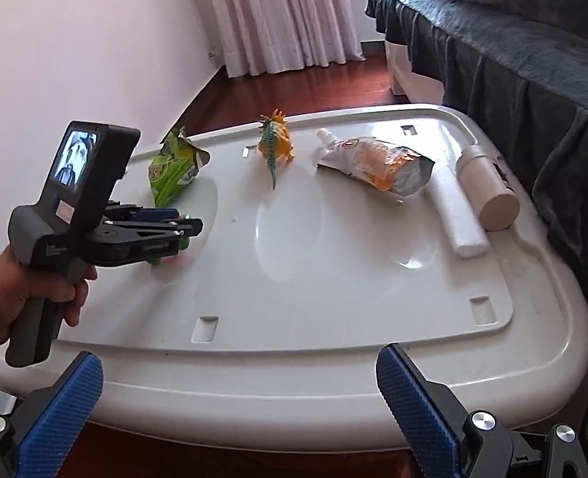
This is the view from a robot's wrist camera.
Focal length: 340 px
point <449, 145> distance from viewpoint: 398 mm
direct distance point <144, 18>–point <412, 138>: 1303 mm
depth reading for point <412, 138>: 423 mm
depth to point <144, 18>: 1114 mm
